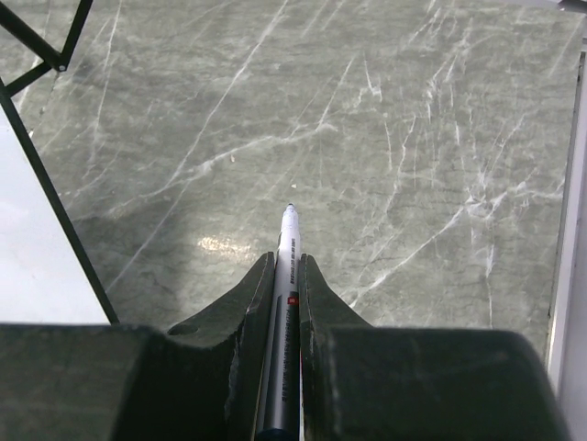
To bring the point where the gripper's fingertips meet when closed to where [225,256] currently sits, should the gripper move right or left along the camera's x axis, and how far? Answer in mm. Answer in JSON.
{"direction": "left", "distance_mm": 73}

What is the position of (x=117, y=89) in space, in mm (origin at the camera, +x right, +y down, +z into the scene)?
(-224, -158, 437)

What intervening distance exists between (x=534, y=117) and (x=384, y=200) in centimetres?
18.3

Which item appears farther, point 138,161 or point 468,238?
point 138,161

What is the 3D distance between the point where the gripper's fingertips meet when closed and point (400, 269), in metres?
0.232

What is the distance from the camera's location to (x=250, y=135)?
40.4 centimetres

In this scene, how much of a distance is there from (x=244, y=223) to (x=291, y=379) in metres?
0.298

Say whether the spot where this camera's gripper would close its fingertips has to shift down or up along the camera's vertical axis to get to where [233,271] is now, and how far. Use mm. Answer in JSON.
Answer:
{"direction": "down", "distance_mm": 36}

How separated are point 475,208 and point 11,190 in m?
0.394

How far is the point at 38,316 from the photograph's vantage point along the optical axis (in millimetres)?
286

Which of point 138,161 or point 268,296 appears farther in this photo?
point 138,161

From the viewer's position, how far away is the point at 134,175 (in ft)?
1.338

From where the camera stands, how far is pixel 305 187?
1.259 ft

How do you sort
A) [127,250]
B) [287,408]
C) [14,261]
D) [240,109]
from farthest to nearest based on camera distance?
[240,109]
[127,250]
[14,261]
[287,408]

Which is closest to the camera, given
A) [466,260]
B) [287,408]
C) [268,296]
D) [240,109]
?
[287,408]

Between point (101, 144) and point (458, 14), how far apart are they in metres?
0.444

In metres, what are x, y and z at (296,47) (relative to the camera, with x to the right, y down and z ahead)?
(-0.005, -0.203, 0.425)

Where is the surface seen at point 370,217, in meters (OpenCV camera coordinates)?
(0.071, -0.002, 0.369)

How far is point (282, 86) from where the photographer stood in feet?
1.360

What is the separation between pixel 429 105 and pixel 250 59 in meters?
0.214

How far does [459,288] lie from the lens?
0.345m

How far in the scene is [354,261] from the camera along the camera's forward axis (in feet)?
1.183

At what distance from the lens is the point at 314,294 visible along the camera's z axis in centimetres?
10.3

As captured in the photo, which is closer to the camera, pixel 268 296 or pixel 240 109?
pixel 268 296

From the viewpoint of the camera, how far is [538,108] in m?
0.378

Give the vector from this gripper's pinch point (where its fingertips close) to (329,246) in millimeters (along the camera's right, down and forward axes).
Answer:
(35, 10, 217)

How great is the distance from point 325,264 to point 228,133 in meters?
0.182
